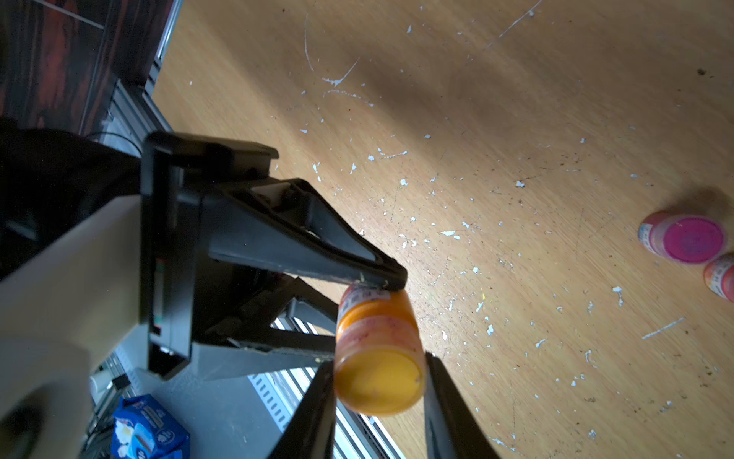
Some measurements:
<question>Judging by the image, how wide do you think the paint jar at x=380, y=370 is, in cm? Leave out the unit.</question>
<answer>2.9</answer>
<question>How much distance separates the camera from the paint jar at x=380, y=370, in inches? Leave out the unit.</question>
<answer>3.1</answer>
